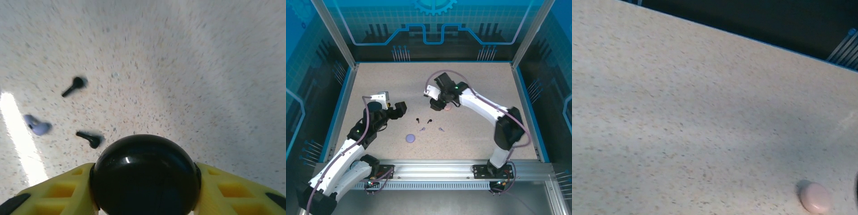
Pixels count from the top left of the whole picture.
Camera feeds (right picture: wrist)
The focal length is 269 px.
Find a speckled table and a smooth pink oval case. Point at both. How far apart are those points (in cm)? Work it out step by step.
Speckled table: pixel (678, 113), depth ≈ 40.1 cm
Smooth pink oval case: pixel (815, 197), depth ≈ 39.5 cm
Offset in the image plane ≈ 23.8 cm
Depth offset = 40.1 − 39.5 = 0.6 cm
Straight-line distance = √(offset in the image plane² + depth offset²) = √(23.8² + 0.6²) = 23.8 cm
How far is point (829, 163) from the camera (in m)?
0.484
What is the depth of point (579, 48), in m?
0.390
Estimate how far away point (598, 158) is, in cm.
31.2
